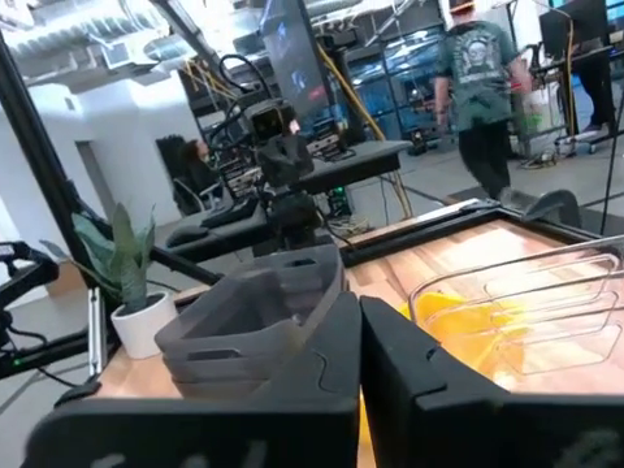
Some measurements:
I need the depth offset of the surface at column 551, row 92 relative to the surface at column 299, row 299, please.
3.67 m
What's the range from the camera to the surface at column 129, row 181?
4.91 m
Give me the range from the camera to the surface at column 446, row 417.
0.05 m
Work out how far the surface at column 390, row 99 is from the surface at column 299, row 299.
4.95 m
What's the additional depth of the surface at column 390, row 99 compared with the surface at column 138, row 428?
5.06 m
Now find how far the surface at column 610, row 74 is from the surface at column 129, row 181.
5.21 m
